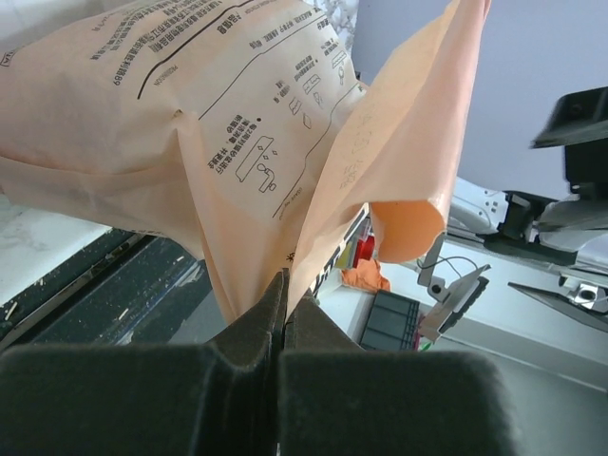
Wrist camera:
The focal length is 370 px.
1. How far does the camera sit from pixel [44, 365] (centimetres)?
3.3
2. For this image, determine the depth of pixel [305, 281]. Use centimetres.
12.7
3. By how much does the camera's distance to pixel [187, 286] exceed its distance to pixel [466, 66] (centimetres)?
25.2
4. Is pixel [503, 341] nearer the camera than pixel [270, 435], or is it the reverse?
pixel [270, 435]
